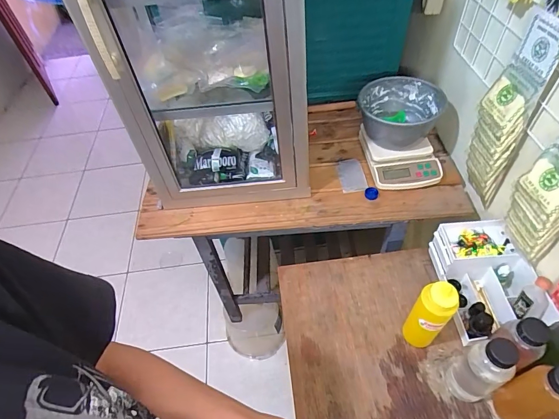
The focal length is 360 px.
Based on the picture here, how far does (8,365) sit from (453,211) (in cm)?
82.2

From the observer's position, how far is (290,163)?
82.8 cm

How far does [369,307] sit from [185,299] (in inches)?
42.11

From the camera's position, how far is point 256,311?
133.9 centimetres

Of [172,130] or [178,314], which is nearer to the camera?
[172,130]

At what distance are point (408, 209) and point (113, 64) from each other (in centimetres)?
66.2

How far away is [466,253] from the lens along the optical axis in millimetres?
731

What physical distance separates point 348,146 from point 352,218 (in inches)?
9.99

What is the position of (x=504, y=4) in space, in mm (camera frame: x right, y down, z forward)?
(421, -385, 666)

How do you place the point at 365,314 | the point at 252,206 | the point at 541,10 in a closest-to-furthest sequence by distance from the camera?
the point at 541,10, the point at 365,314, the point at 252,206

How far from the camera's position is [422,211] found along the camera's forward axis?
0.817m

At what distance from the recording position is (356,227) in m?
0.873

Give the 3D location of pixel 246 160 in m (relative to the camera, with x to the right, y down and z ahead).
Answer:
(-0.083, -0.121, 0.881)

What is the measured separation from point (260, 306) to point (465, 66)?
1001 mm

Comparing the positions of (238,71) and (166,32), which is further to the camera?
(166,32)

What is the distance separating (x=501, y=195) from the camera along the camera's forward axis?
2.679ft

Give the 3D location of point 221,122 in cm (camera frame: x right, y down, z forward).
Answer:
(-13.7, -20.4, 83.6)

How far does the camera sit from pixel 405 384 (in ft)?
2.179

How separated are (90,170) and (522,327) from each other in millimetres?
2337

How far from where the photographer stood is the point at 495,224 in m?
0.762

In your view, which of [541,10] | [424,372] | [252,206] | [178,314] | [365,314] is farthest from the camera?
[178,314]

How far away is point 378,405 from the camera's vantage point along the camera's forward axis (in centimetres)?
64.7
